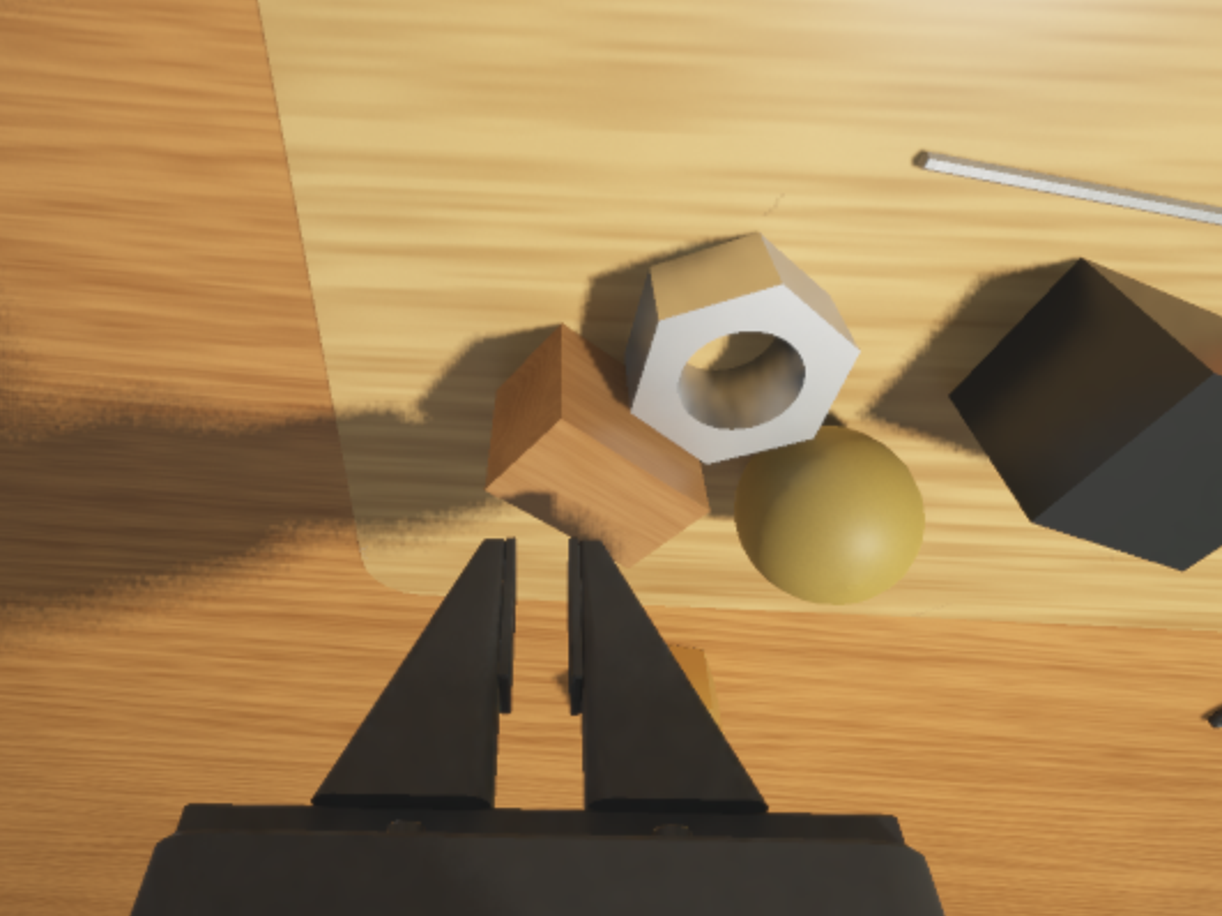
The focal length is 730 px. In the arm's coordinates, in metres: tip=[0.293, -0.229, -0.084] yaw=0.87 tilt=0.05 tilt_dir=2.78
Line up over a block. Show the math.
Block: pixel (590, 454)
Going straight down, the gripper lands at: (543, 505)
Offset right in the image ≈ 0.009 m
Offset up in the image ≈ 0.014 m
Image right, in the arm's axes = (cos(yaw), sin(yaw)) = (cos(0.87), sin(0.87)) = (0.645, 0.764)
Image up, in the arm's axes = (-sin(yaw), cos(yaw)) = (-0.764, 0.645)
Move = offset right × image right + offset up × image up = 0.009 × (0.645, 0.764) + 0.014 × (-0.764, 0.645) = (-0.005, 0.016) m
Goal = tip + move = (0.293, -0.229) + (-0.005, 0.016) = (0.288, -0.213) m
Distance to move = √((-0.005)² + 0.016²) = 0.017 m
Lined up before the move (within 0.02 m)? 0.017 < 0.02, so yes
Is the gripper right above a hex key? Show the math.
Hex key: pixel (1096, 192)
Going straight down, the gripper lands at: (543, 505)
Offset right in the image ≈ 0.100 m
Offset up in the image ≈ 0.055 m
Image right, in the arm's axes = (cos(yaw), sin(yaw)) = (cos(0.87), sin(0.87)) = (0.645, 0.764)
Image up, in the arm's axes = (-sin(yaw), cos(yaw)) = (-0.764, 0.645)
Move = offset right × image right + offset up × image up = 0.100 × (0.645, 0.764) + 0.055 × (-0.764, 0.645) = (0.022, 0.112) m
Goal = tip + move = (0.293, -0.229) + (0.022, 0.112) = (0.315, -0.117) m
Distance to move = √(0.022² + 0.112²) = 0.114 m
Lined up (within 0.02 m)? 0.114 ≥ 0.02, so no
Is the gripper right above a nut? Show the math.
Nut: pixel (755, 387)
Going straight down, the gripper lands at: (543, 505)
Offset right in the image ≈ 0.045 m
Offset up in the image ≈ 0.013 m
Image right, in the arm's axes = (cos(yaw), sin(yaw)) = (cos(0.87), sin(0.87)) = (0.645, 0.764)
Image up, in the arm's axes = (-sin(yaw), cos(yaw)) = (-0.764, 0.645)
Move = offset right × image right + offset up × image up = 0.045 × (0.645, 0.764) + 0.013 × (-0.764, 0.645) = (0.019, 0.043) m
Goal = tip + move = (0.293, -0.229) + (0.019, 0.043) = (0.312, -0.186) m
Distance to move = √(0.019² + 0.043²) = 0.047 m
Lined up (within 0.02 m)? 0.047 ≥ 0.02, so no
